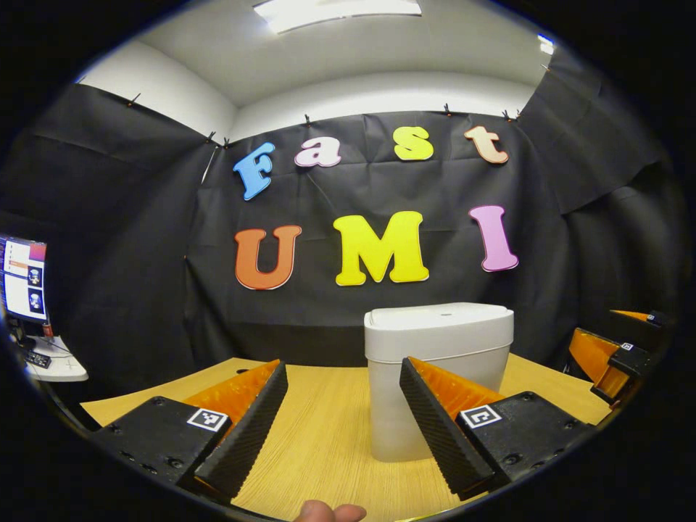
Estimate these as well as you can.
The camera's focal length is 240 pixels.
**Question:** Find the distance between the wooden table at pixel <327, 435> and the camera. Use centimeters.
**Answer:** 31.5 cm

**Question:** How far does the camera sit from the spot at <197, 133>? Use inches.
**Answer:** 36.4 in

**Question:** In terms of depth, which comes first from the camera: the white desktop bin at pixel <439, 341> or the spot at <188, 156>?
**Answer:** the white desktop bin at pixel <439, 341>

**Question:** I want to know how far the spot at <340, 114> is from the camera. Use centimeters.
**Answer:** 103.8 cm

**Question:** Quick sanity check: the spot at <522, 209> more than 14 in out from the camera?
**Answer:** yes

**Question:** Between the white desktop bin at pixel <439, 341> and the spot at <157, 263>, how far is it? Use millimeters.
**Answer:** 1032 mm

